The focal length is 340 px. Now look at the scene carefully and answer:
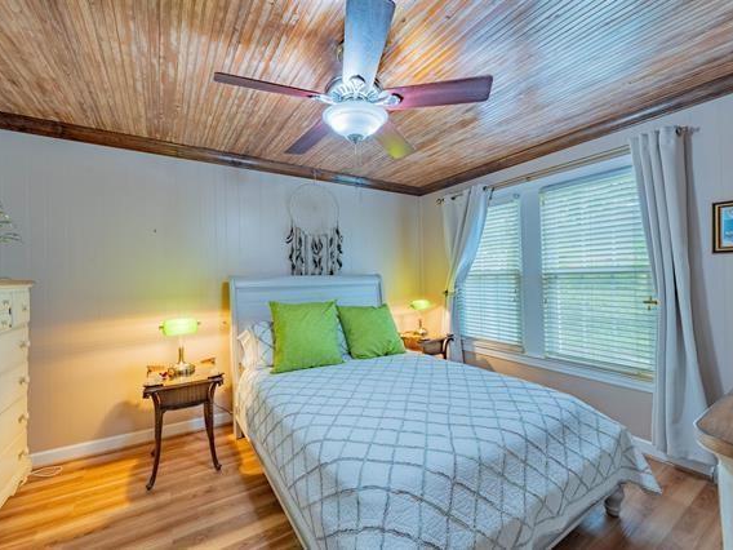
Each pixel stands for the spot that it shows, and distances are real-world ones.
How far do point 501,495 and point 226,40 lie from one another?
2367 millimetres

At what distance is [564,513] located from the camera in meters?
1.51

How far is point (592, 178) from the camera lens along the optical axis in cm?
282

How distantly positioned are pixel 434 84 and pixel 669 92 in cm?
181

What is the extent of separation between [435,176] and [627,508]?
326 centimetres

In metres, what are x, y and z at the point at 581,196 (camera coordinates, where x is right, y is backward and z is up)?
(1.81, -2.91, 0.66)

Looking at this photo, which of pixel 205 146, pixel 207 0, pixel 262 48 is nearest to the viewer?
pixel 207 0

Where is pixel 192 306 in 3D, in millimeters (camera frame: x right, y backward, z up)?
(-1555, -3046, -282)

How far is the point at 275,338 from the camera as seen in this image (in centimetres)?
275

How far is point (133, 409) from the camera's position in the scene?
281 centimetres

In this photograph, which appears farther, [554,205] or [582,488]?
[554,205]

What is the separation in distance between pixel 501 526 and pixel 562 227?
2560 mm

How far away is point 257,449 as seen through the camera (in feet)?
7.16

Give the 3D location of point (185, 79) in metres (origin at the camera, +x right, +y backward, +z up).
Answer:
(-1.07, -2.00, 1.15)

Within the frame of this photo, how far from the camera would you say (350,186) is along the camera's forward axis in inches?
156

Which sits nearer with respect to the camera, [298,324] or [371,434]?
[371,434]

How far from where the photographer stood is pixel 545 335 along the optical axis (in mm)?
3188

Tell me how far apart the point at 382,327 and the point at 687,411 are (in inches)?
85.6

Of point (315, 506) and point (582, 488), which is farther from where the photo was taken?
point (582, 488)

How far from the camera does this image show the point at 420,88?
5.21 ft

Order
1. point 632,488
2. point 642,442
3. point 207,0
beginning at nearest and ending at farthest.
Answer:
point 207,0
point 632,488
point 642,442

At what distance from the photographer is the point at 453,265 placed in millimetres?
3873

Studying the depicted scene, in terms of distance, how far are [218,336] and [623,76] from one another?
11.7 feet
